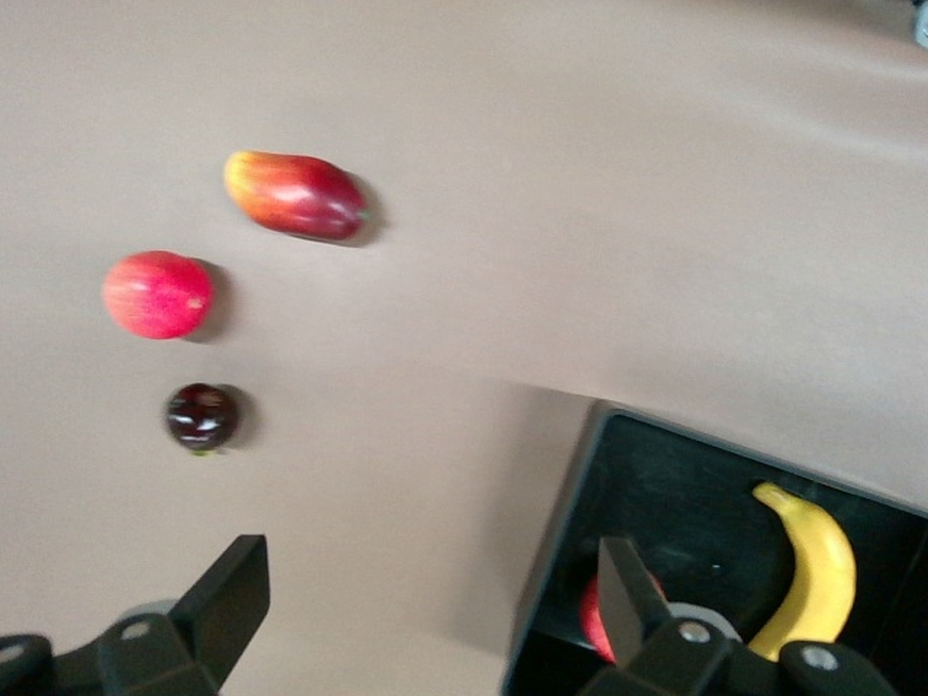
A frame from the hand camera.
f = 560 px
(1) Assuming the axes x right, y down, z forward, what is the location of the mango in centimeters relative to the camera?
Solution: (-13.7, -12.5, 44.1)
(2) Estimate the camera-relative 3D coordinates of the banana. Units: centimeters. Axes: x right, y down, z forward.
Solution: (27.7, 17.8, 45.1)
